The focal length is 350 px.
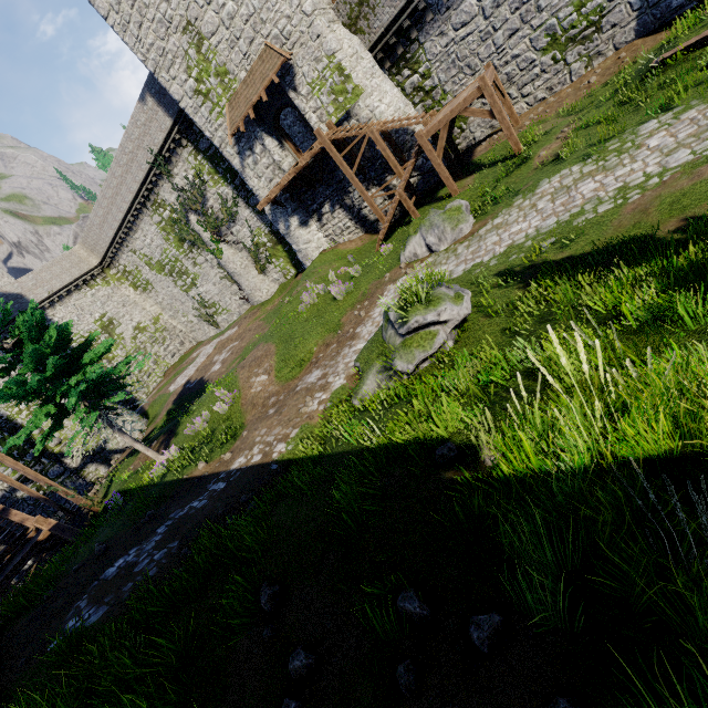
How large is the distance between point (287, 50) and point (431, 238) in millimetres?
13475

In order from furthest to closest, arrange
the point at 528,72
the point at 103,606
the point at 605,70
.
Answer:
the point at 528,72, the point at 605,70, the point at 103,606

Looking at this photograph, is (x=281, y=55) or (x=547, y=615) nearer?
(x=547, y=615)

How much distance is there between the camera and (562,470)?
3.43 m

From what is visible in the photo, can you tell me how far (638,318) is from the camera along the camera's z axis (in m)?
4.70

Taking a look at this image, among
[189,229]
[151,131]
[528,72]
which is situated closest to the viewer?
[528,72]

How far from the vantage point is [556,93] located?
16.6 meters

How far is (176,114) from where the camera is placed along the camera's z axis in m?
24.8

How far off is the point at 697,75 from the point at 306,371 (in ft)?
49.3

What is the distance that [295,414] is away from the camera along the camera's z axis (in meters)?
11.4

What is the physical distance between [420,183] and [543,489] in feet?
65.3

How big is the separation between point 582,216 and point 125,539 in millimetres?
14848

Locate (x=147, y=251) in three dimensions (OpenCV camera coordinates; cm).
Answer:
(-2094, -1039, 3594)

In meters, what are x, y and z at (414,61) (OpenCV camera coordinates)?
(3.19, -15.46, 18.70)

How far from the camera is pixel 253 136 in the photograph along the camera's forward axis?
21.7 meters

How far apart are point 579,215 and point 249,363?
14639 millimetres

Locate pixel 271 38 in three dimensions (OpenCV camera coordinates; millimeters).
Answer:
(-4198, -16087, 18031)

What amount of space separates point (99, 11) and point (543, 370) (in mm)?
29852

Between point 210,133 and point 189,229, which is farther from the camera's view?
point 189,229

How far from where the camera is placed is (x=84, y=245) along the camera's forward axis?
37531 millimetres

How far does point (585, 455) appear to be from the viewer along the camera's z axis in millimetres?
3285

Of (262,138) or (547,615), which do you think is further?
(262,138)

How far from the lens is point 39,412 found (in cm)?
1411
